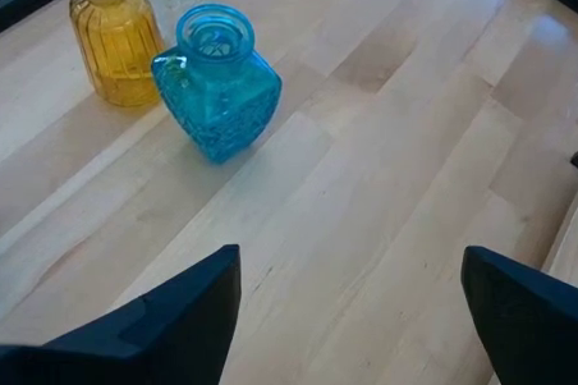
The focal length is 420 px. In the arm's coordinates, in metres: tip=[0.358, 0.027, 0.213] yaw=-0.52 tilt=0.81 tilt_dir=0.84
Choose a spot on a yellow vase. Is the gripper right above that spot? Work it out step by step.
Yellow vase: pixel (111, 12)
Spot straight below the gripper: (264, 339)
Gap right in the image ~ -0.125 m
Gap up in the image ~ 0.199 m
Image right, in the arm's axes = (cos(yaw), sin(yaw)) = (cos(-0.52), sin(-0.52)) = (0.868, -0.497)
Image up, in the arm's axes = (-sin(yaw), cos(yaw)) = (0.497, 0.868)
Move = gap right * image right + gap up * image up = -0.125 * (0.868, -0.497) + 0.199 * (0.497, 0.868) = (-0.010, 0.235) m
Goal = tip + move = (0.358, 0.027) + (-0.010, 0.235) = (0.348, 0.262) m
Length of the move = sqrt((-0.010)**2 + 0.235**2) = 0.235 m
Lined up (within 0.02 m)? 0.235 >= 0.02, so no
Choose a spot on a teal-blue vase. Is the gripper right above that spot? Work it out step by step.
Teal-blue vase: pixel (216, 78)
Spot straight below the gripper: (264, 339)
Gap right in the image ~ -0.049 m
Gap up in the image ~ 0.147 m
Image right, in the arm's axes = (cos(yaw), sin(yaw)) = (cos(-0.52), sin(-0.52)) = (0.868, -0.497)
Image up, in the arm's axes = (-sin(yaw), cos(yaw)) = (0.497, 0.868)
Move = gap right * image right + gap up * image up = -0.049 * (0.868, -0.497) + 0.147 * (0.497, 0.868) = (0.031, 0.152) m
Goal = tip + move = (0.358, 0.027) + (0.031, 0.152) = (0.389, 0.179) m
Length of the move = sqrt(0.031**2 + 0.152**2) = 0.155 m
Lined up (within 0.02 m)? 0.155 >= 0.02, so no
